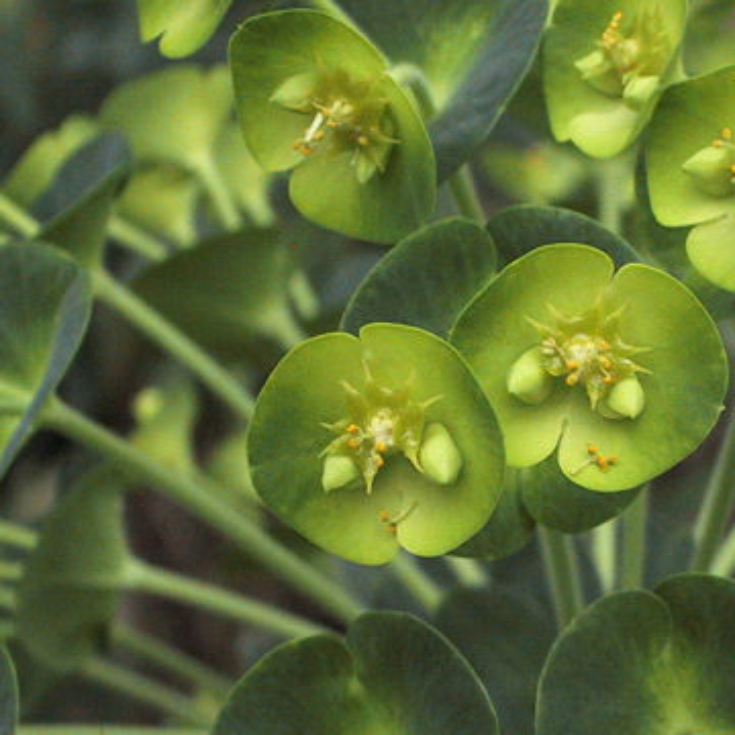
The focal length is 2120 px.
Give the depth of the yellow-green bract at pixel 376,444 relative to the camera. Report lengths in inches. Roughly is fine. 5
Give the depth of the small green capsule at pixel 439,454 relative to the camera. Report lengths in inches. Roughly is fine. 5
Give the depth of the green cup-shaped bract at pixel 629,331 relative to the camera. Report lengths in inches. Roughly is fine. 5
